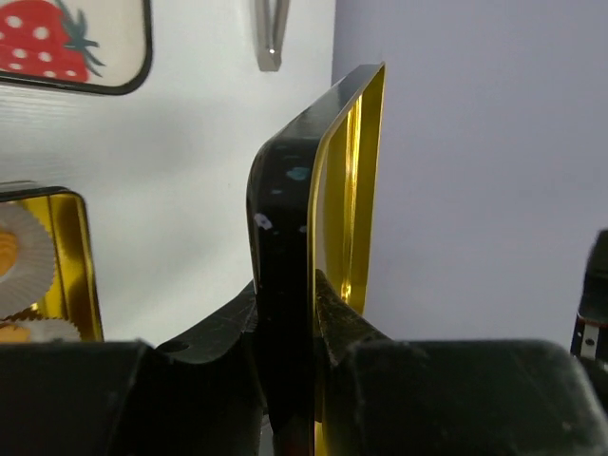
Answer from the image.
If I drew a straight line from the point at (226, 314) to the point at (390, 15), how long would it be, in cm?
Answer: Straight line: 71.6 centimeters.
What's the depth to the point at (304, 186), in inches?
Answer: Close to 2.8 inches.
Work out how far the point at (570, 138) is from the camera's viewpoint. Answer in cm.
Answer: Approximately 57.4 centimeters.
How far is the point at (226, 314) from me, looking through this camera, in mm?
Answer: Roughly 94 millimeters from the viewpoint.
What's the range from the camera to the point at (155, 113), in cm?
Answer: The camera is 36.4 centimeters from the point at (155, 113).
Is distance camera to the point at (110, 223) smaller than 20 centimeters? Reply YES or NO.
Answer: NO
